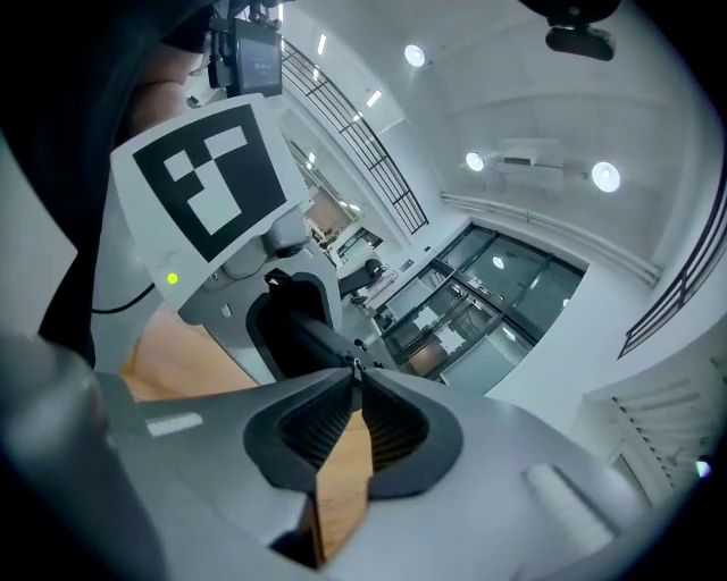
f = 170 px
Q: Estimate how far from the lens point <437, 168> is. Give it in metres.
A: 4.15 m
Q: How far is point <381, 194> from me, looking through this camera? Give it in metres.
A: 4.20 m
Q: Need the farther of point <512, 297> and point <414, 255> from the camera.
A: Point <414, 255>
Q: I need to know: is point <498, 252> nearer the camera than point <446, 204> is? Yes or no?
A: Yes
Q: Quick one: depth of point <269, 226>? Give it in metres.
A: 0.09 m
